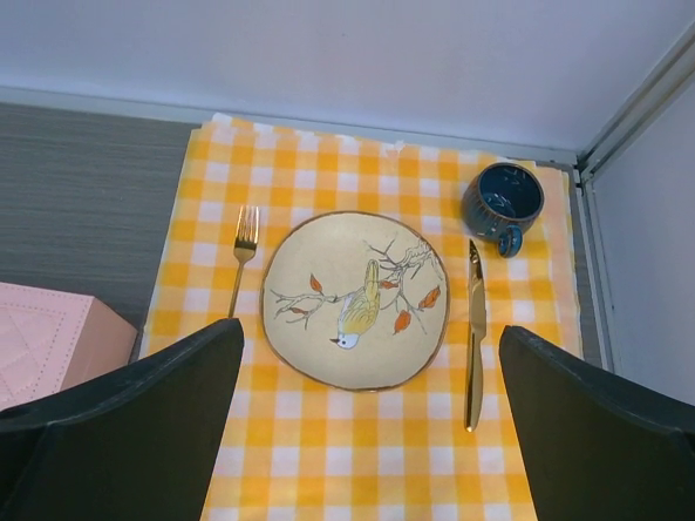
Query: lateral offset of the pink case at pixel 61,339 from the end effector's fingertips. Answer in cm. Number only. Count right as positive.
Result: -24.0
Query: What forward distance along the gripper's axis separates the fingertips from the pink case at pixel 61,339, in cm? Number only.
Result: 10.6
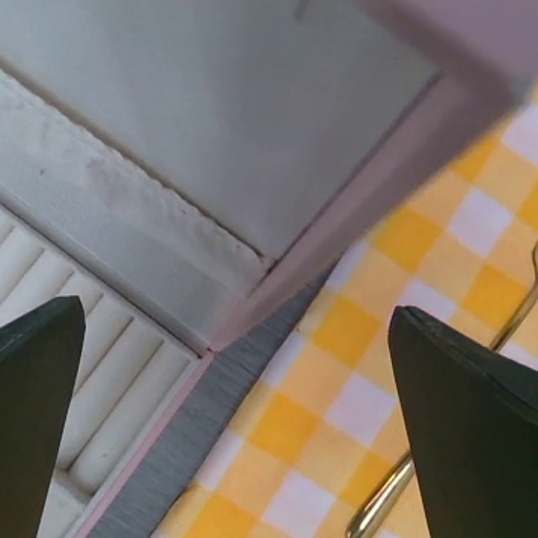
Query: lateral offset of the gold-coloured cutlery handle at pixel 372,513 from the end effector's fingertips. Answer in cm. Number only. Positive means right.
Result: 6.2
